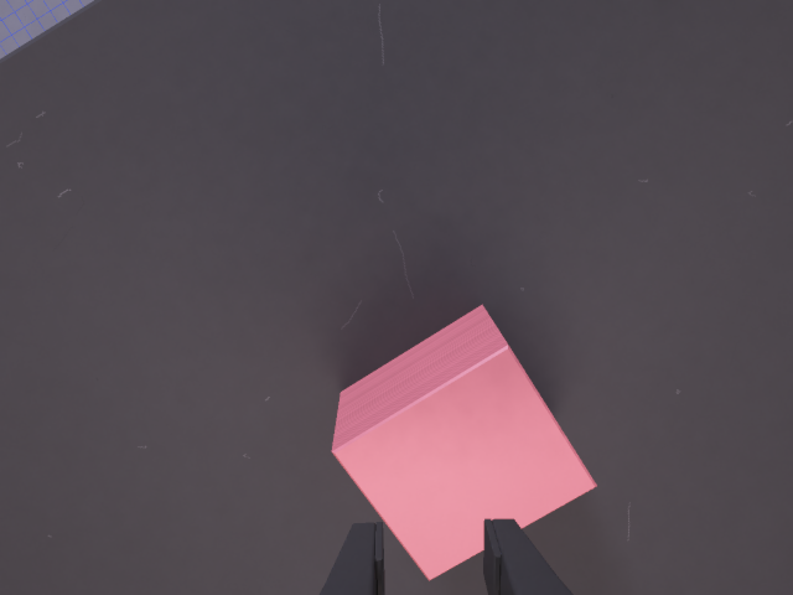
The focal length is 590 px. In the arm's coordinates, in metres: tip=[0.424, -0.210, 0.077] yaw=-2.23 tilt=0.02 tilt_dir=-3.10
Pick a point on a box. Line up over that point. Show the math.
Box: pixel (455, 444)
Where the gripper would land: (421, 458)
Error right in the picture ≈ 0.011 m
Error up in the picture ≈ 0.005 m
Picture right, in the arm's axes = (cos(yaw), sin(yaw)) = (cos(-2.23), sin(-2.23)) = (-0.612, -0.790)
Picture up, in the arm's axes = (-sin(yaw), cos(yaw)) = (0.790, -0.612)
Move = error right × picture right + error up × picture up = 0.011 × (-0.612, -0.790) + 0.005 × (0.790, -0.612) = (-0.003, -0.012) m
Target = tip + move = (0.424, -0.210) + (-0.003, -0.012) = (0.421, -0.222) m
Length of the move = √((-0.003)² + (-0.012)²) = 0.012 m
Already lined up (within 0.02 m)? 0.012 < 0.02, so yes
